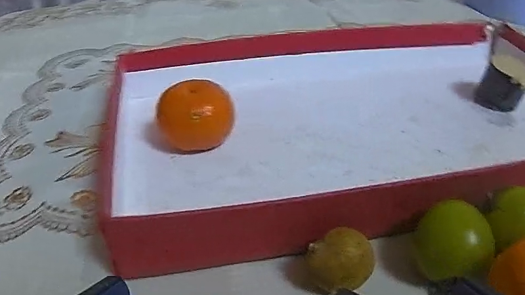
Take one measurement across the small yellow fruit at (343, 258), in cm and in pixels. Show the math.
Physical span ≈ 2.7 cm
Opposite edges: (307, 274), (372, 247)
Span in the image = √((372 − 307)² + (274 − 247)²) = 70 px
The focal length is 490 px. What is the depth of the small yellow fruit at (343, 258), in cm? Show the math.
Depth = focal length × physical span ÷ span in the image = 490 × 2.7 ÷ 70 = 18.9 cm
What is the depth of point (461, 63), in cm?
38.8
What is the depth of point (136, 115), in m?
0.310
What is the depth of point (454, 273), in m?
0.180
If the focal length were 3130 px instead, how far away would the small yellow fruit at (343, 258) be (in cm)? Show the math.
Depth = focal length × physical span ÷ span in the image = 3130 × 2.7 ÷ 70 = 120.7 cm
